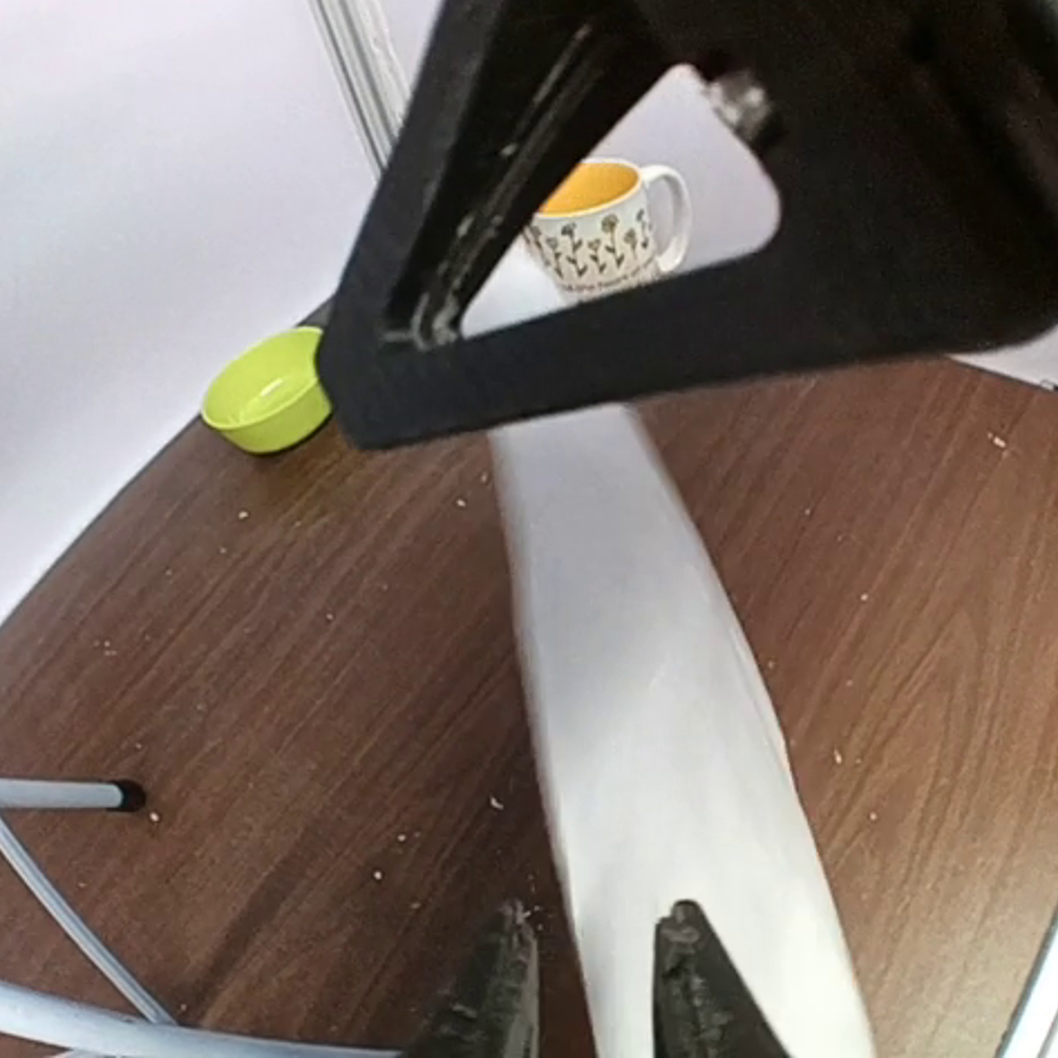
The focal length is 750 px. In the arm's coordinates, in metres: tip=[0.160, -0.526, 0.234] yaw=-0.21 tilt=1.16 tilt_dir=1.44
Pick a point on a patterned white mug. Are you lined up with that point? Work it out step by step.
Patterned white mug: pixel (593, 235)
Where the gripper would land if lowered vertically: (695, 1038)
Offset right in the image ~ -0.017 m
Offset up in the image ~ 0.418 m
Image right, in the arm's axes = (cos(yaw), sin(yaw)) = (cos(-0.21), sin(-0.21)) = (0.978, -0.208)
Image up, in the arm's axes = (-sin(yaw), cos(yaw)) = (0.208, 0.978)
Move = offset right * image right + offset up * image up = -0.017 * (0.978, -0.208) + 0.418 * (0.208, 0.978) = (0.070, 0.412) m
New position = tip + move = (0.160, -0.526) + (0.070, 0.412) = (0.230, -0.114) m
Distance to move = sqrt(0.070**2 + 0.412**2) = 0.418 m
Lined up (within 0.02 m)? 0.418 >= 0.02, so no
